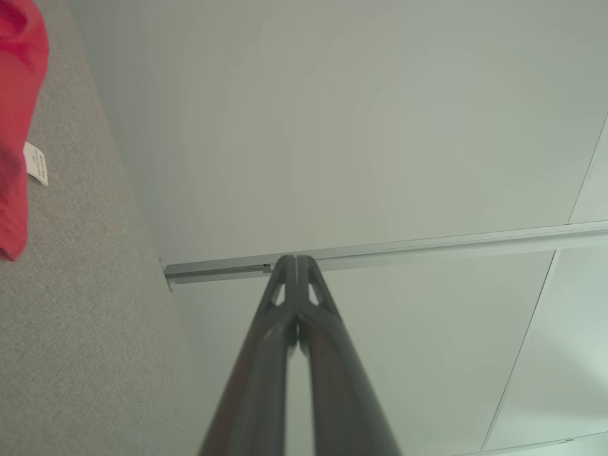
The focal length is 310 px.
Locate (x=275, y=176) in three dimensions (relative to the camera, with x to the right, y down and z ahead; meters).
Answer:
(-0.060, -0.109, 0.662)

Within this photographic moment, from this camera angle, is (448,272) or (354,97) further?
(448,272)

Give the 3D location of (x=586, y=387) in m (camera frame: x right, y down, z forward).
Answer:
(1.040, 0.584, 1.066)

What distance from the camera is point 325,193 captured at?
69.1cm

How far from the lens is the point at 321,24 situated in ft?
1.789

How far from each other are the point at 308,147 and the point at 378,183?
17.6 cm

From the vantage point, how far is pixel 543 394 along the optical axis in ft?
3.578

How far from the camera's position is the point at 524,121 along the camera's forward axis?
0.645 meters

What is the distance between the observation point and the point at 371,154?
2.163 ft

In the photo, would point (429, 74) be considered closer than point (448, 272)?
Yes

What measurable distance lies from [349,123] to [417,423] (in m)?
1.126

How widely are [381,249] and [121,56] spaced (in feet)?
2.174

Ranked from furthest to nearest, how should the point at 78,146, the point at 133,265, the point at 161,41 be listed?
the point at 161,41, the point at 133,265, the point at 78,146

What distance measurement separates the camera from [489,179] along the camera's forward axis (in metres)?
0.705

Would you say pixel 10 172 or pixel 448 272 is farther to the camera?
pixel 448 272

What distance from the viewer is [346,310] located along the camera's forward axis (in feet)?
2.788

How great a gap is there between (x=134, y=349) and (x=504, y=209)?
2.654ft

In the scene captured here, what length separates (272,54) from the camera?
55.9 cm

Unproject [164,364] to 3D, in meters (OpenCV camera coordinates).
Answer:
(-0.171, 0.168, 0.371)

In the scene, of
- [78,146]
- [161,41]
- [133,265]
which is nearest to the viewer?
[78,146]

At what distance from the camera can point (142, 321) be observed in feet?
1.096

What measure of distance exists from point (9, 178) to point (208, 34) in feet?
1.603

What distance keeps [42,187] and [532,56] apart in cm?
78.3
